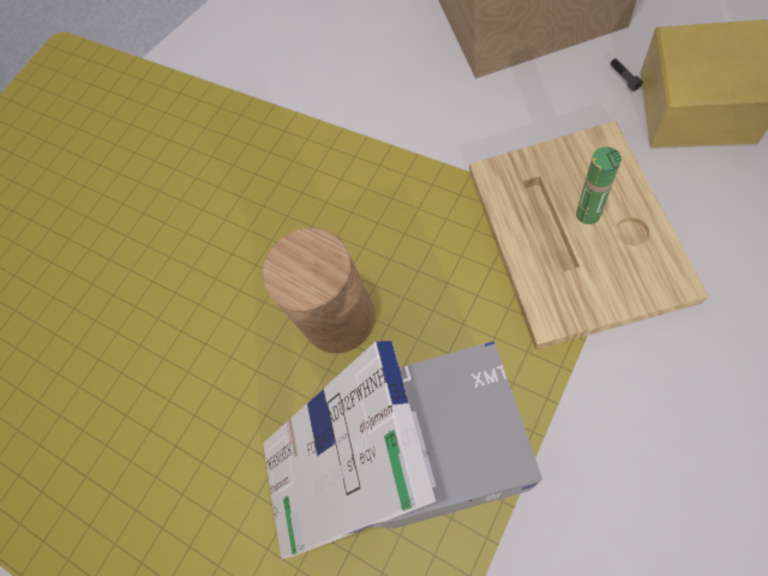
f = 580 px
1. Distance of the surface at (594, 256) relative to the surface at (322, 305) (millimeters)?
approx. 145mm
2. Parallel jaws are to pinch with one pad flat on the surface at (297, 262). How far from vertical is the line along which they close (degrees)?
approx. 0°
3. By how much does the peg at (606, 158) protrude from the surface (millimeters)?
approx. 50mm
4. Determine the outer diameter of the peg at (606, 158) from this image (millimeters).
approx. 13mm
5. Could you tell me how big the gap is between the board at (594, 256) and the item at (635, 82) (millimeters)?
approx. 30mm
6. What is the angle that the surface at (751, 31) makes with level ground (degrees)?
approx. 0°
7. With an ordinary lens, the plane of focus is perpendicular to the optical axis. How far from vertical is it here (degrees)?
approx. 65°
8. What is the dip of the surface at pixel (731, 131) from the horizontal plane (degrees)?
approx. 90°
